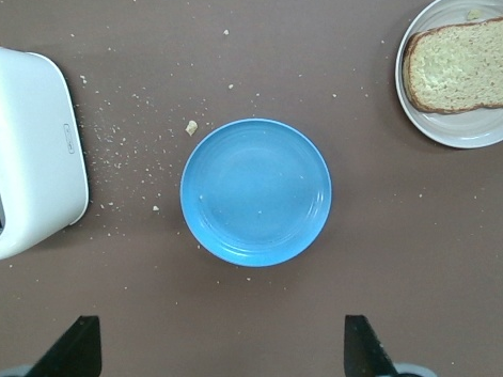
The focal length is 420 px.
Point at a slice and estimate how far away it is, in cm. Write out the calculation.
Pixel: (458, 66)
Opposite edges: (456, 25), (466, 110)
Apparent span = sqrt((466 - 456)^2 + (110 - 25)^2) = 86 px
Physical span: about 10.7 cm
Depth = focal length * physical span / apparent span = 420 * 10.7 / 86 = 52.3 cm
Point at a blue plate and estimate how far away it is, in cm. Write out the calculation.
Pixel: (254, 184)
Opposite edges: (181, 192), (330, 192)
Apparent span = 330 - 181 = 149 px
Physical span: about 19.6 cm
Depth = focal length * physical span / apparent span = 420 * 19.6 / 149 = 55.2 cm
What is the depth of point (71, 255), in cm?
58.0
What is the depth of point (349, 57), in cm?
53.9
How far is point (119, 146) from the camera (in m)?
0.557
